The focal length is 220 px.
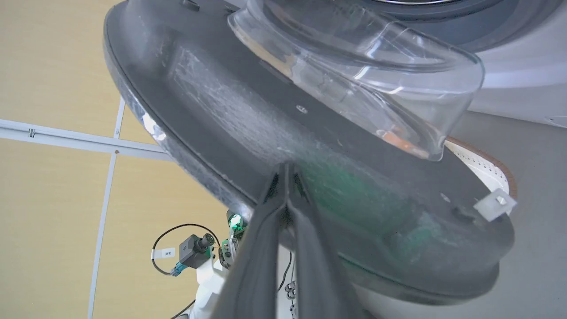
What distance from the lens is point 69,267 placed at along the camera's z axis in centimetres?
101.5

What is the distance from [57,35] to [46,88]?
0.692 ft

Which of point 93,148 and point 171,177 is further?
point 171,177

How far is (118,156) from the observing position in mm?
1007

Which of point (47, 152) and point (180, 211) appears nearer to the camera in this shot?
point (47, 152)

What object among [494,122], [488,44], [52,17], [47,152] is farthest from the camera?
[47,152]

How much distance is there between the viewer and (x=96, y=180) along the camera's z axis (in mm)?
991

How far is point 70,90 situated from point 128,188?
1.590 ft

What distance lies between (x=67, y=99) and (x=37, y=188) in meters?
0.41

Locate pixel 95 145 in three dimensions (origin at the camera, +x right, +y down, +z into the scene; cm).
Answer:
(-83.1, -5.1, 95.5)

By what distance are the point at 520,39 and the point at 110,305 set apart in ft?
5.56

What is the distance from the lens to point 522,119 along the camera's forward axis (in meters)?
0.44

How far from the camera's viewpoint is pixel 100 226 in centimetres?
104.1

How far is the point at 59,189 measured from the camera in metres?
0.93

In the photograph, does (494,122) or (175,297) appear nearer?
(494,122)

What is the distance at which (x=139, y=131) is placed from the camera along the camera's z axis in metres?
1.02

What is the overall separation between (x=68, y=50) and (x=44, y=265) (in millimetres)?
936

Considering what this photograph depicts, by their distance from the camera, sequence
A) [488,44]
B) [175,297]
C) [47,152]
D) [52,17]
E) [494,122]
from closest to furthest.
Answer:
[488,44] < [494,122] < [52,17] < [47,152] < [175,297]

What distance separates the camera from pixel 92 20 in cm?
78.4

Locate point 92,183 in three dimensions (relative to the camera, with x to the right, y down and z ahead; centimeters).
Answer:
(-87.5, 12.1, 98.5)

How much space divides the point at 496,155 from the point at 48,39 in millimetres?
1432

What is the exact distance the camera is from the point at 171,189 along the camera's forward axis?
1167 millimetres

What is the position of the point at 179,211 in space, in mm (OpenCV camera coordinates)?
(-572, 303, 1214)
